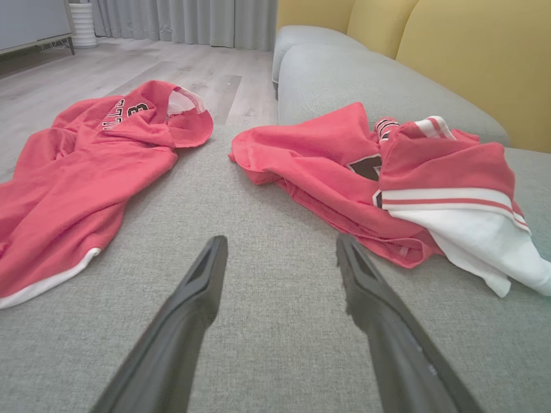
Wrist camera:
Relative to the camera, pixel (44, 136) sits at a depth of 0.28 m.
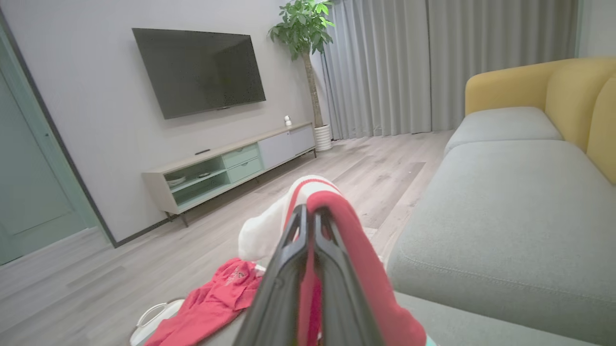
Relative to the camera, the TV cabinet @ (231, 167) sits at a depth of 2.34 m.
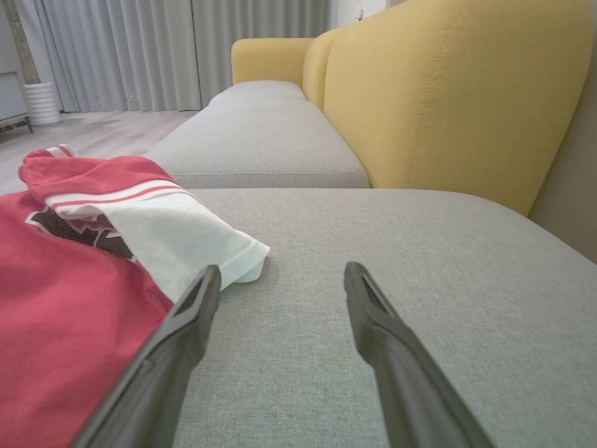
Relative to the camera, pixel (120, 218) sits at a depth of 0.18 m.
